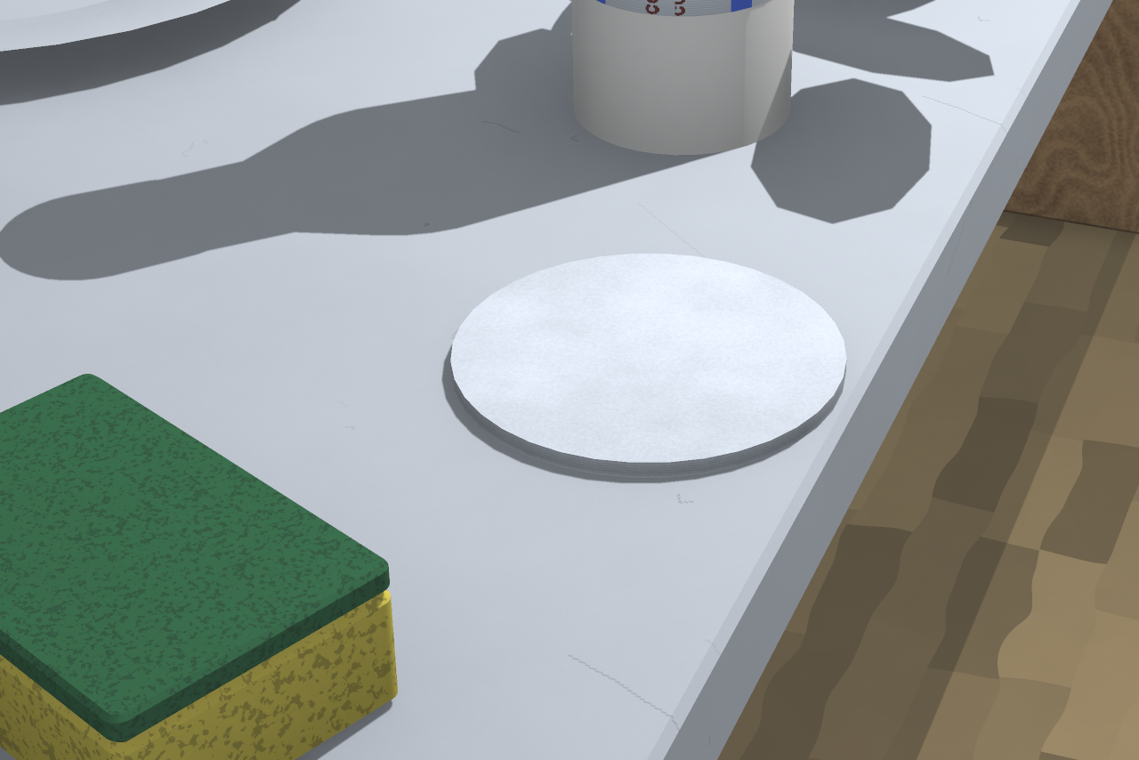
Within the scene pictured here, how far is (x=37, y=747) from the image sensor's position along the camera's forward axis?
42.2 cm

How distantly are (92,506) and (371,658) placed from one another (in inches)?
2.39

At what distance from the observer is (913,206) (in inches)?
23.89

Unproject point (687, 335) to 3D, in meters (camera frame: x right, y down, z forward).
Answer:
(0.027, -0.010, 0.548)

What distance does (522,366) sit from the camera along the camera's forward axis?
0.54 meters

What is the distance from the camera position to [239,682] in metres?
0.41

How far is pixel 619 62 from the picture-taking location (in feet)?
2.05

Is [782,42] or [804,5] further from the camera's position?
[804,5]

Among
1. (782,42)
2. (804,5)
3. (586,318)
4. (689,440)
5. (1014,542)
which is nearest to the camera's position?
(689,440)

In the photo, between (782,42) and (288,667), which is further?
(782,42)

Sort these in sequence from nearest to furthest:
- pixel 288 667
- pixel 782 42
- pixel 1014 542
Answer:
pixel 288 667
pixel 782 42
pixel 1014 542

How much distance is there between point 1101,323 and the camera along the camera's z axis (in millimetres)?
1899

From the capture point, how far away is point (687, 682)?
1.477ft

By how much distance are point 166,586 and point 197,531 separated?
17 mm

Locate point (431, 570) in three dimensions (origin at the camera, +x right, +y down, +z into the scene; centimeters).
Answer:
(-2.8, 3.9, 48.1)

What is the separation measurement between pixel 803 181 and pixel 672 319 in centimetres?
8.4

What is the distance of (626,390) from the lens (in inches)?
20.83

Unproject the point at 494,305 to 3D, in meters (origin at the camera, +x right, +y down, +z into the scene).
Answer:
(-0.018, -0.018, 0.561)

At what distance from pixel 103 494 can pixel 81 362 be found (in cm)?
10.8

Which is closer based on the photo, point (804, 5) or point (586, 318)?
point (586, 318)

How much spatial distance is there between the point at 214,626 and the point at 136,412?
0.240ft

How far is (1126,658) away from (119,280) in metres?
1.09

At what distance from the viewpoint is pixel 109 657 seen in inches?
16.08
